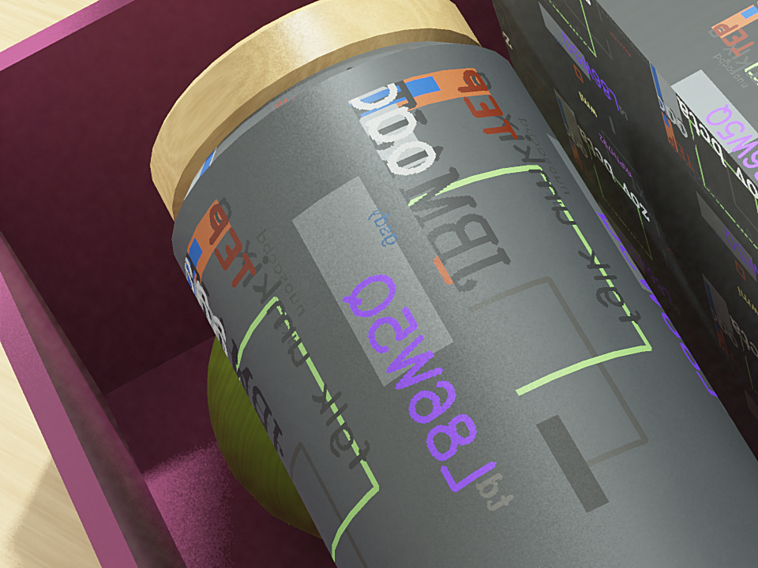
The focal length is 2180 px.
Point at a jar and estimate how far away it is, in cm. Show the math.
Position in the image: (440, 308)
Edges: (273, 444), (615, 232)
Size in pixels = √((615 − 273)² + (444 − 232)²) = 402 px
Physical size ≈ 8.0 cm
Depth = focal length × physical size / size in pixels = 2180 × 8.0 / 402 = 43.4 cm
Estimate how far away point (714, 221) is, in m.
0.42
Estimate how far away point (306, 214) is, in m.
0.42
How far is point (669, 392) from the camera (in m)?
0.40
